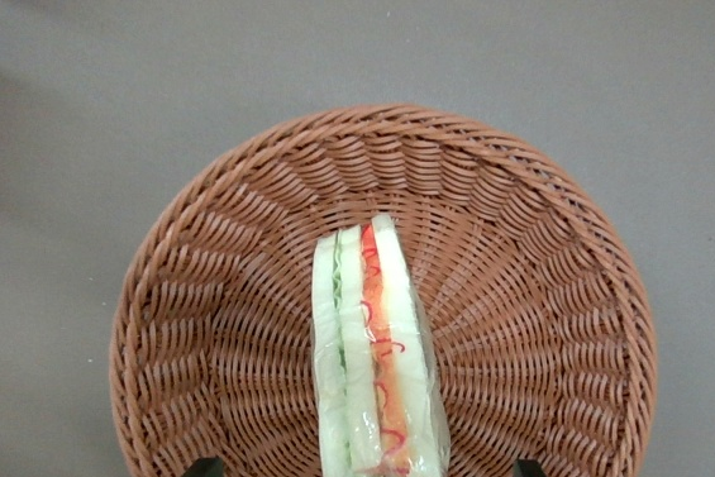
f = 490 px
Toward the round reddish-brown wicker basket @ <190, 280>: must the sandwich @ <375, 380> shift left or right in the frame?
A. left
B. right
A. left
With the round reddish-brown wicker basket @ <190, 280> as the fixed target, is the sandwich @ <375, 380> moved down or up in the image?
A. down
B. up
B. up
